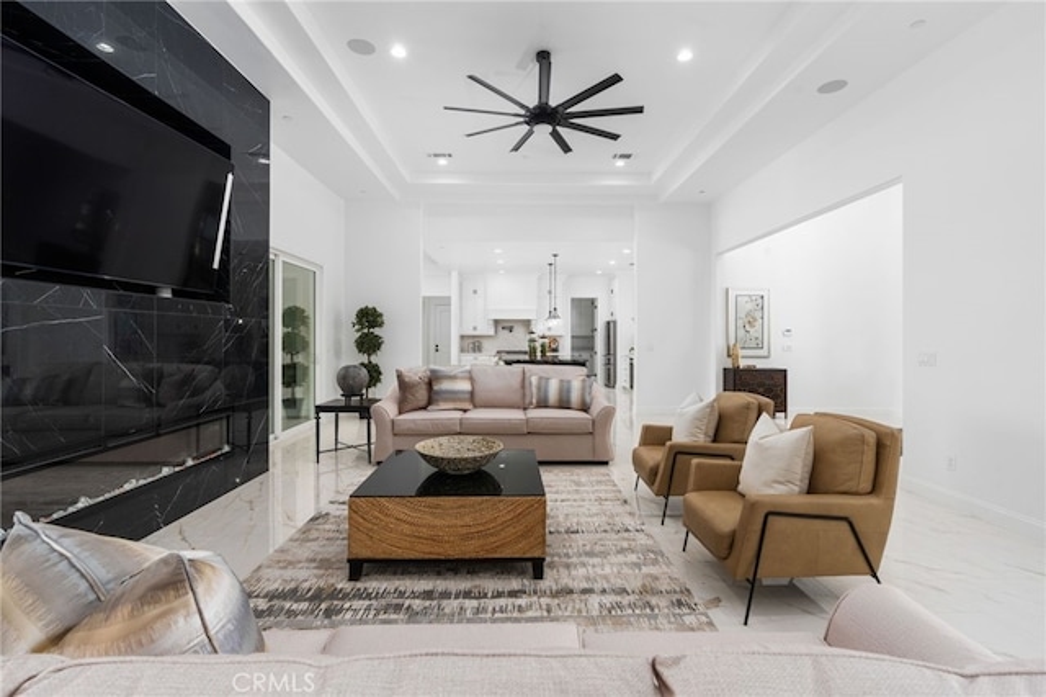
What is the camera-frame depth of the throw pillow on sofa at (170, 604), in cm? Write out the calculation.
Edges: (49, 649), (264, 644)
True span across the line of sight ≈ 30.7 cm
Span in pixels = √((264 − 49)² + (649 − 644)²) = 215 px
Focal length ≈ 490 px
Distance from the camera = focal length × true span ÷ span in pixels = 490 × 30.7 ÷ 215 = 70.0 cm
